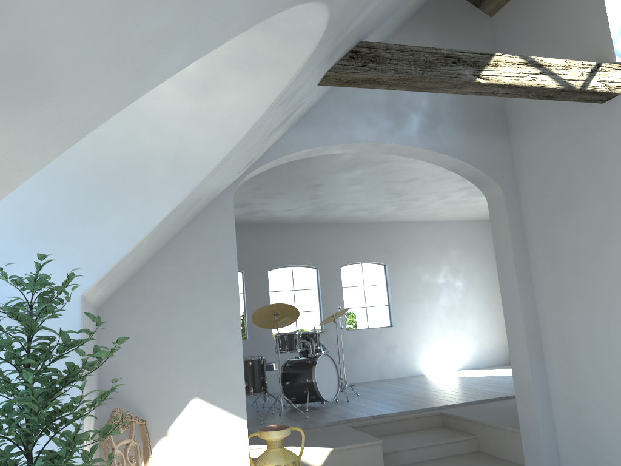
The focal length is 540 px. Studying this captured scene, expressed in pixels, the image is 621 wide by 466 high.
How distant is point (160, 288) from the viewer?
3.98 meters

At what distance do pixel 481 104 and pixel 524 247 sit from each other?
144 centimetres

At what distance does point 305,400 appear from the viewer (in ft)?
23.3

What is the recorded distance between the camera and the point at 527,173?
16.5 feet

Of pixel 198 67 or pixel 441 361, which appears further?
pixel 441 361

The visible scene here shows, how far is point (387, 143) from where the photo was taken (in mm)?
4803

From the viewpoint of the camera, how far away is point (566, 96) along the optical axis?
404 centimetres

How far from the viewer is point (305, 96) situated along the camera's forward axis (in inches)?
136

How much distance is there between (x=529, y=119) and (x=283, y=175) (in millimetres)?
2958

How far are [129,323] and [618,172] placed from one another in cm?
381

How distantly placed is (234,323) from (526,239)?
9.35 ft

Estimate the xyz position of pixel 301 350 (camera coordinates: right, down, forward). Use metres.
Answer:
(-0.13, 1.56, 7.17)

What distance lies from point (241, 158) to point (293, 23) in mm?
1413

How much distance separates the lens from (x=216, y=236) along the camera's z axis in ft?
13.7

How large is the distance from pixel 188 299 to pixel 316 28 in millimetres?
2479

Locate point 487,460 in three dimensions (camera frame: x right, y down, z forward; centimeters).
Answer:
(170, 219, 517)

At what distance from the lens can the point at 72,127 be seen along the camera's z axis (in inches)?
38.3

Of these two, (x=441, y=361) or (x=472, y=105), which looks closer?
(x=472, y=105)

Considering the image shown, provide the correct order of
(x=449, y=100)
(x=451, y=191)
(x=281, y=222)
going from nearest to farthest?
(x=449, y=100) < (x=451, y=191) < (x=281, y=222)

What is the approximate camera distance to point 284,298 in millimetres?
9666

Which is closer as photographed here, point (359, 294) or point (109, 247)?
point (109, 247)

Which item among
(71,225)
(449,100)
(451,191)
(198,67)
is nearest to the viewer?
(198,67)

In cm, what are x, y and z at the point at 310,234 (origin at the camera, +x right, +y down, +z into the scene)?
(-1, 3, 994)
